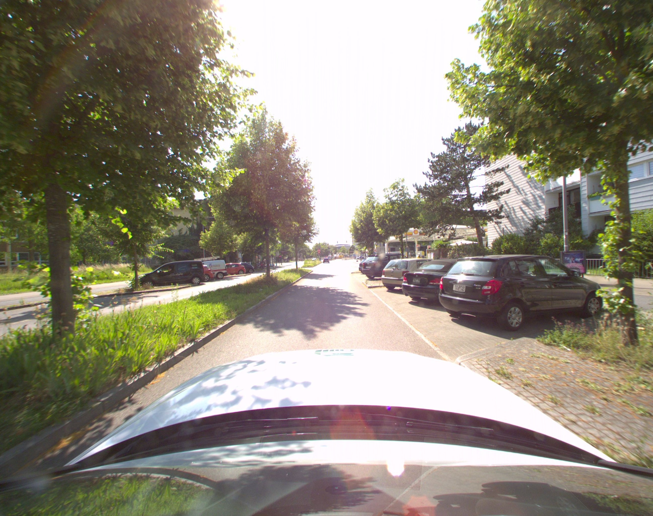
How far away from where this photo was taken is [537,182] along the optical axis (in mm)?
3934

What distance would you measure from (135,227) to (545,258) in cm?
778

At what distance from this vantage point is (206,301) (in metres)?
7.79

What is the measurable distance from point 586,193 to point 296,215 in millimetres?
18870

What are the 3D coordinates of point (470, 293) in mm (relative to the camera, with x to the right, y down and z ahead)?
(2937, 763, 5133)

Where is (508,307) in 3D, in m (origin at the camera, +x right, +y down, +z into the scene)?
(3.47, 0.98, 4.79)

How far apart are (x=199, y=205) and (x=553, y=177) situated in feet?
19.1

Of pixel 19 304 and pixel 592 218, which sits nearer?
pixel 19 304

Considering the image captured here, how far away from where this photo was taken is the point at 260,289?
10511mm

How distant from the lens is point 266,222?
1345cm

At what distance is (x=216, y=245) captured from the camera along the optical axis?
25.3 meters

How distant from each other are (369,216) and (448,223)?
7.74 metres

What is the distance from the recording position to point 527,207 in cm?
2260

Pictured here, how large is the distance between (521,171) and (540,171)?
71 centimetres

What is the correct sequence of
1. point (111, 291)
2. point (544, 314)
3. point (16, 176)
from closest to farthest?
point (16, 176), point (544, 314), point (111, 291)

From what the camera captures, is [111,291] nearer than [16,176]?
No

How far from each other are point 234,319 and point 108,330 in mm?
2383

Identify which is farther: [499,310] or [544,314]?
[544,314]

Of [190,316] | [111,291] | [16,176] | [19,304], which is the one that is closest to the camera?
[16,176]

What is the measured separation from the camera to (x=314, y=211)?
14926 mm

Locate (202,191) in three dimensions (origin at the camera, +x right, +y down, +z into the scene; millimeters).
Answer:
(-2179, -1089, 4158)

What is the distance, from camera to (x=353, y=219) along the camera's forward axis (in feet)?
85.0

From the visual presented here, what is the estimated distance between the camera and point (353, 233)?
25.4 m
